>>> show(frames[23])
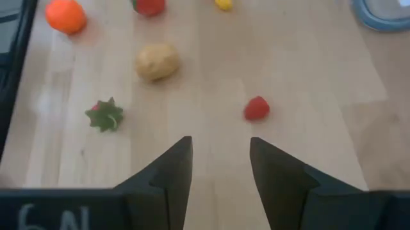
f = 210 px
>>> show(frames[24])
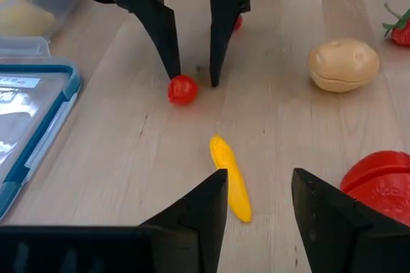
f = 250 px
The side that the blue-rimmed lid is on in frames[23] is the right.
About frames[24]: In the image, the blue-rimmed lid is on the left.
